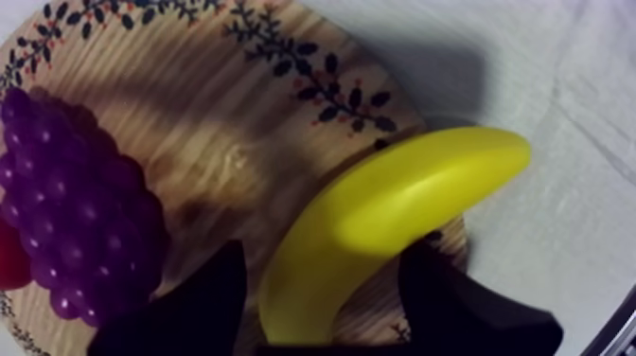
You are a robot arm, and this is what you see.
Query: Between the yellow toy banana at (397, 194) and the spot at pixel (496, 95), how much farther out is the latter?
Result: roughly 3.4 cm
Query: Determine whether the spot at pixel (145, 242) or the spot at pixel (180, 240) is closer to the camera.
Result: the spot at pixel (145, 242)
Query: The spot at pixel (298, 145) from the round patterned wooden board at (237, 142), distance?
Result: roughly 2.7 cm
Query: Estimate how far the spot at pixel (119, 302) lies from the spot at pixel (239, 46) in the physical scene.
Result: roughly 12.1 cm
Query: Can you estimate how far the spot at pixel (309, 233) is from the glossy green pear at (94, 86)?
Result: can't see any glossy green pear
